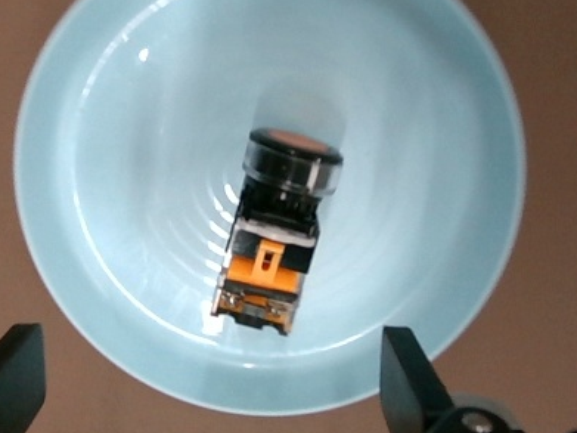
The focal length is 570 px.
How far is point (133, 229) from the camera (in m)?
0.228
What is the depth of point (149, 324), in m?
0.230
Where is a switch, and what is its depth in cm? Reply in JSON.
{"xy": [275, 223], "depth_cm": 19.3}
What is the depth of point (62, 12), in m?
0.223
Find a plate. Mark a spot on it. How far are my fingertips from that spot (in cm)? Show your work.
Where the fingertips would meet: at (213, 358), depth ≈ 16.4 cm
Plate: at (126, 108), depth ≈ 21.9 cm
Ahead = object depth - fingertip depth = 21.9 - 16.4 = 5.5 cm
Right of the fingertips ≈ -3.7 cm
Down from the fingertips ≈ -7.5 cm
Straight-line distance = √(ahead² + right² + down²) = √(5.5² + (-3.7)² + (-7.5)²) = 10.0 cm
